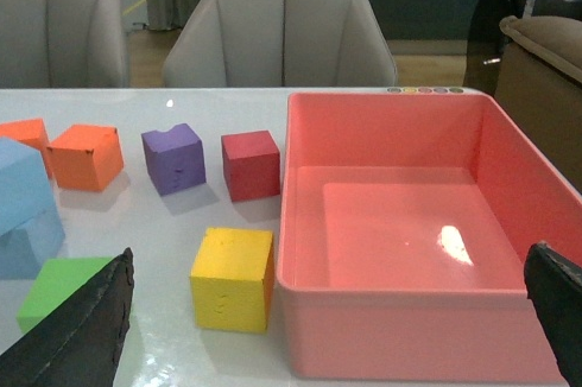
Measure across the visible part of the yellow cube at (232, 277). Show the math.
Actual size ≈ 8.6 cm
Edge pixels: (228, 330), (236, 228)
Size in the image = sqrt((236 - 228)^2 + (330 - 228)^2) = 102 px
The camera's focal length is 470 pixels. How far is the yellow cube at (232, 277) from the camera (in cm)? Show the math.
Distance = focal length * actual size / size in the image = 470 * 8.6 / 102 = 39.6 cm
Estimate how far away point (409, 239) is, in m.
0.503
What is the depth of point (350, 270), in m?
0.466
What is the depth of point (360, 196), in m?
0.571
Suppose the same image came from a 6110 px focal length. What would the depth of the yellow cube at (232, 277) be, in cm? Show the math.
Distance = focal length * actual size / size in the image = 6110 * 8.6 / 102 = 515.2 cm
